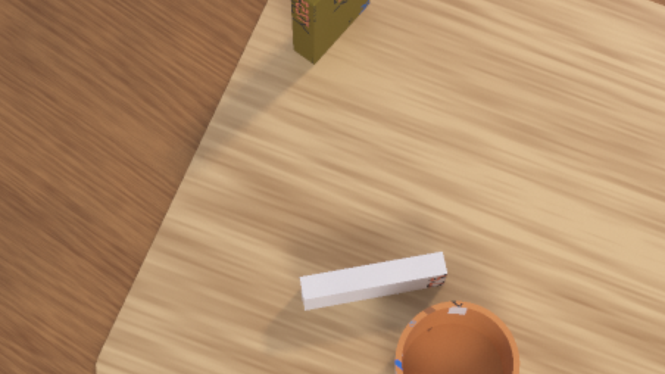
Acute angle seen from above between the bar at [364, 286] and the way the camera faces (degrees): 79
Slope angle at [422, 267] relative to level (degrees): 0
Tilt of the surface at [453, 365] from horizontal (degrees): 0
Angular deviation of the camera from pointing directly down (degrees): 21
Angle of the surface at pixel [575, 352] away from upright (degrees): 90
